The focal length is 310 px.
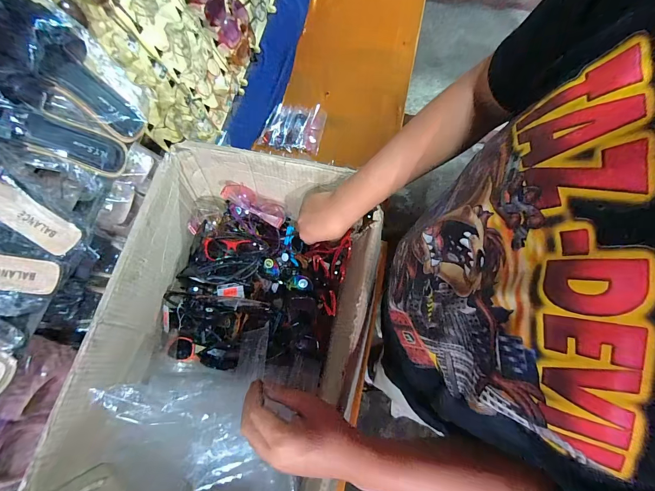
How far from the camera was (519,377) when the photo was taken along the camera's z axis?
0.698ft

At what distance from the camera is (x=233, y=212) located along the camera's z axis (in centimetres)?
60.9

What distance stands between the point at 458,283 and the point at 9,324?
1.777 ft

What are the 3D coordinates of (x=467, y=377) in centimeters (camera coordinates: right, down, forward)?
(12.3, 11.7, 27.6)

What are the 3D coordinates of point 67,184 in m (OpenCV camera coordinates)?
(-0.373, -0.088, 0.451)

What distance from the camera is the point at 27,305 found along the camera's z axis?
415 millimetres

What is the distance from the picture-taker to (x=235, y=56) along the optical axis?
89.5 centimetres

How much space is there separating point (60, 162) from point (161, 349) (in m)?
0.37

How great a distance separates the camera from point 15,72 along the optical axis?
381 millimetres

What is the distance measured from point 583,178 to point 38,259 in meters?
0.59

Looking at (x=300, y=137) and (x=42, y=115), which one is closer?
(x=42, y=115)

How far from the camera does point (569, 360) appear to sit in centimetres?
18.3

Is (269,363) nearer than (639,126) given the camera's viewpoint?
No

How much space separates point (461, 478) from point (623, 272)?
304mm

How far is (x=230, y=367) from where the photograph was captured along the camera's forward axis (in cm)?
59.4

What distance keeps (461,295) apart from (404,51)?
1.05 meters

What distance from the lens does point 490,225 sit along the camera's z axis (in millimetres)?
245

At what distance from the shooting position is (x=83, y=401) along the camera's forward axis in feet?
1.38

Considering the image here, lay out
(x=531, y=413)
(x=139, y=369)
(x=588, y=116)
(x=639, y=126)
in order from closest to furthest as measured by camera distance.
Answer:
(x=639, y=126) → (x=588, y=116) → (x=531, y=413) → (x=139, y=369)

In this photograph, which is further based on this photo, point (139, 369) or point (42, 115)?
point (139, 369)

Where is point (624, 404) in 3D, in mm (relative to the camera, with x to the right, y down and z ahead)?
(152, 81, 160)

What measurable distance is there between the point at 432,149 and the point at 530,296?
0.950ft

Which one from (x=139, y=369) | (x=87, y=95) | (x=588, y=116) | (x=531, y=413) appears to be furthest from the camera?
(x=139, y=369)
